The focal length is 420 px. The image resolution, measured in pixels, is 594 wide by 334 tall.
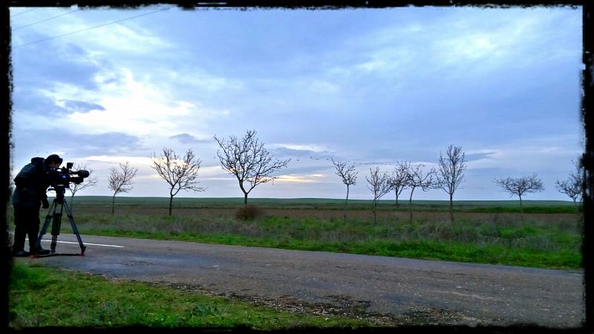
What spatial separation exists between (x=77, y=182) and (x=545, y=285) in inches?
345

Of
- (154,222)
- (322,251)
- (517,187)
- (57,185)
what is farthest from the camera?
(517,187)

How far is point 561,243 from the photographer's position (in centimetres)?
1482

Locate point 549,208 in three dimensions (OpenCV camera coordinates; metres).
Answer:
(38.08, 6.21, 63.38)

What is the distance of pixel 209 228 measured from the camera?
23000mm

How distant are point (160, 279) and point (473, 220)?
1031 inches

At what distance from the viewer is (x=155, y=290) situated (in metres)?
6.55

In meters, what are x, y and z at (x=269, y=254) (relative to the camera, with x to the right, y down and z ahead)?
(-0.74, 2.40, 11.45)

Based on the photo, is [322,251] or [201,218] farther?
[201,218]

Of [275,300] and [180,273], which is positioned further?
[180,273]

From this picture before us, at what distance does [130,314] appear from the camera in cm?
491

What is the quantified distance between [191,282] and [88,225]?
21321mm

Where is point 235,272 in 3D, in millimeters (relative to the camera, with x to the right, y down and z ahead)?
(-1239, 2140, 8508)

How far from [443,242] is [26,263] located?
12.6 m

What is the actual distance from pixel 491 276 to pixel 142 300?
6.66m

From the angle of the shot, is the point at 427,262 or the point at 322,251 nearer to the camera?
the point at 427,262

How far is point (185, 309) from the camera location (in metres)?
5.35

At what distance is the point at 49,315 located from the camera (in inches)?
196

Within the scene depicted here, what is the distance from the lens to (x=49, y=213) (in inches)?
350

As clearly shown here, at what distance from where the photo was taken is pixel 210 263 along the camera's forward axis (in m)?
9.77

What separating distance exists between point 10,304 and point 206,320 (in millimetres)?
3560

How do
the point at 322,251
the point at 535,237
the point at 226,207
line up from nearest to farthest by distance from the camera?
the point at 322,251
the point at 535,237
the point at 226,207

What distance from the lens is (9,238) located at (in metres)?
1.47
